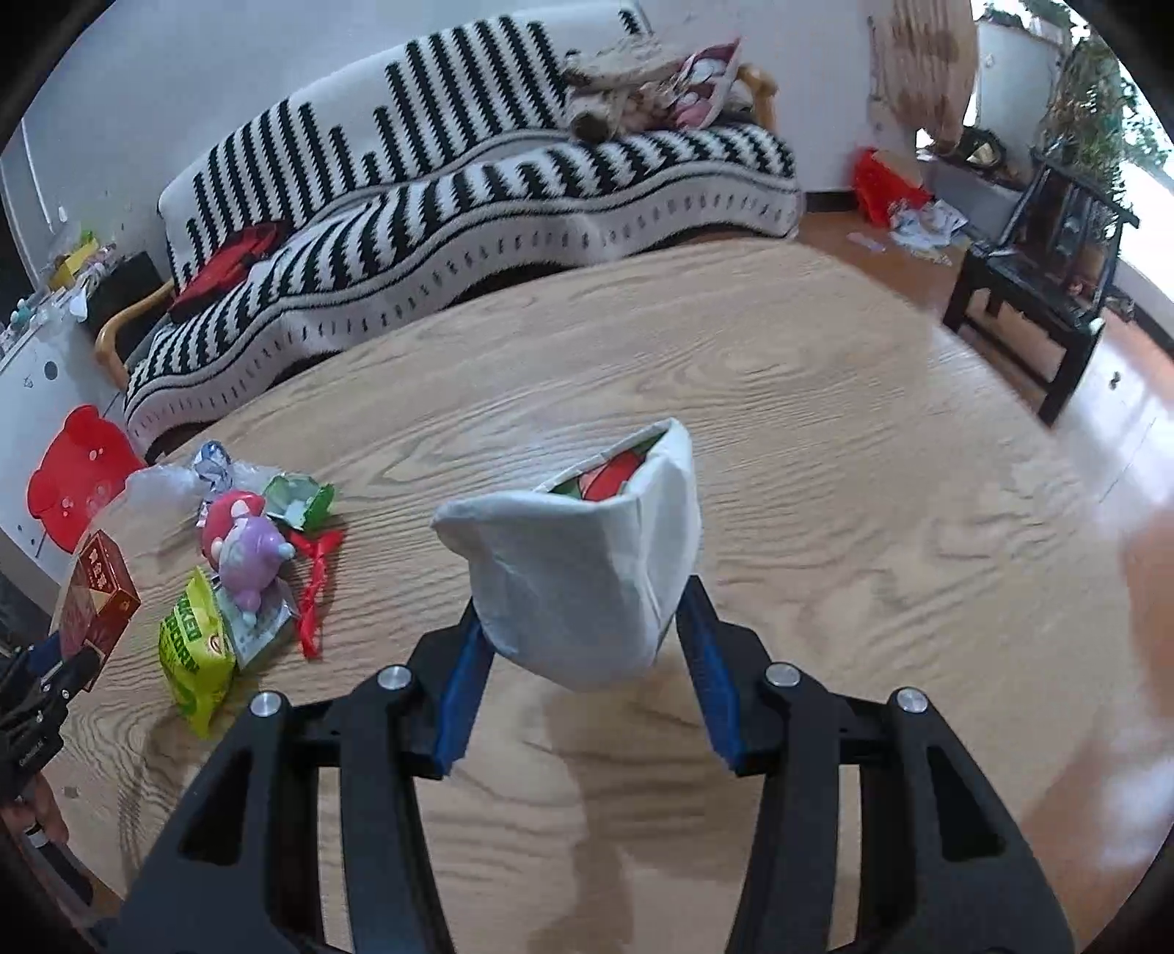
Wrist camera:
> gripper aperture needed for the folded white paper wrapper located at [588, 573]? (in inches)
About 2.2 inches.
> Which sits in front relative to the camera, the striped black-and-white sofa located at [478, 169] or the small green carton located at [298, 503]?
The small green carton is nearer the lens.
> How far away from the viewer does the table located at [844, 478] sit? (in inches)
The camera is 8.6 inches from the table located at [844, 478].
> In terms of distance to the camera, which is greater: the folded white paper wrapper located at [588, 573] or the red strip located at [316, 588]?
Probably the red strip.
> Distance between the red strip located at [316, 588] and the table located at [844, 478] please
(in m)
They're about 0.306 metres apart.
